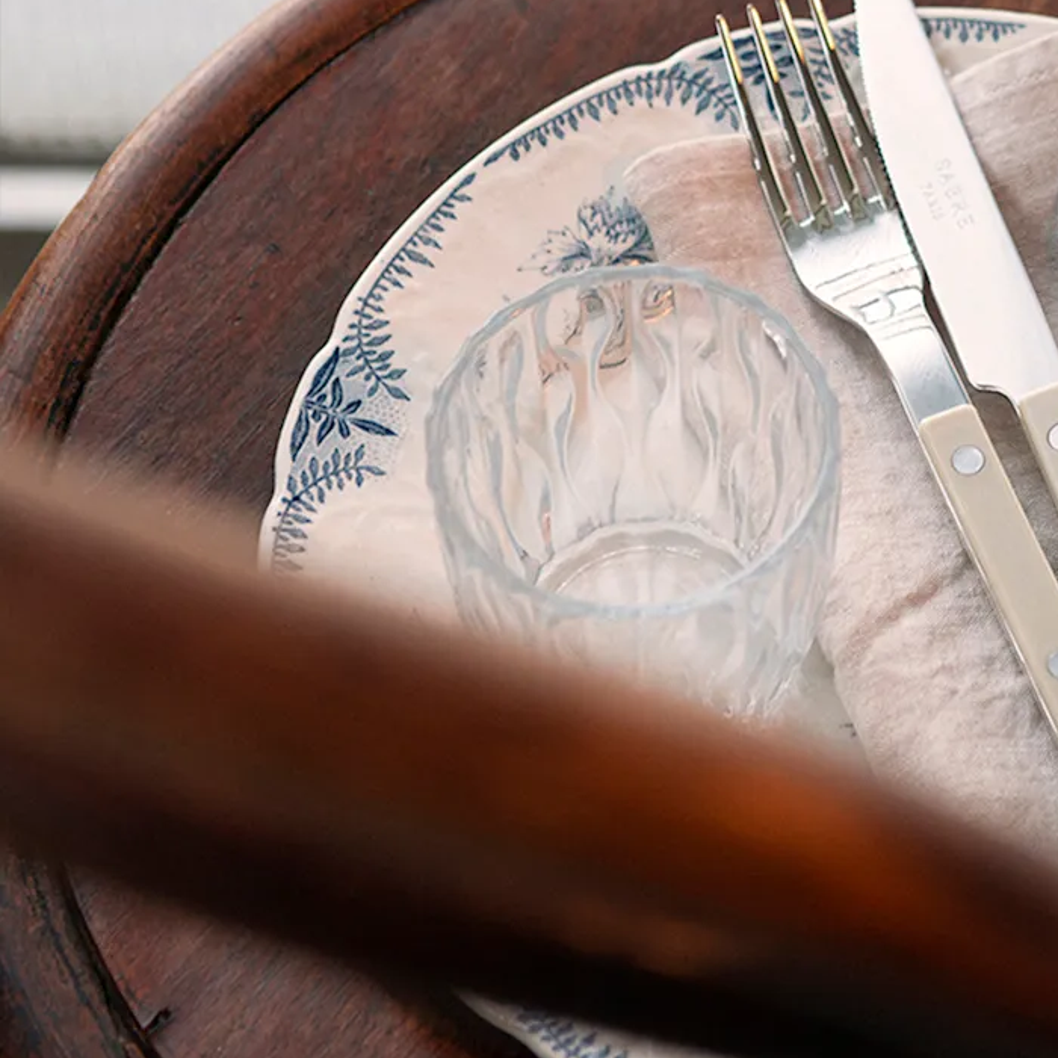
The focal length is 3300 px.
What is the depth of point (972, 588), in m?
0.637
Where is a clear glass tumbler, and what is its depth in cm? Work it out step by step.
Pixel: (643, 481)
Edge pixels: (511, 307), (789, 682)
Size in pixels = √((789 - 511)² + (682 - 307)²) = 467 px
Physical size ≈ 9.2 cm
Depth = focal length · physical size / size in pixels = 3300 · 9.2 / 467 = 65.0 cm
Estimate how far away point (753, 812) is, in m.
0.363
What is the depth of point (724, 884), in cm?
36.1
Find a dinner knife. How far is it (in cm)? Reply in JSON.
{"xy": [1048, 417], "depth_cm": 64.9}
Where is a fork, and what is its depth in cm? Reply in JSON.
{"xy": [959, 443], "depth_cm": 64.3}
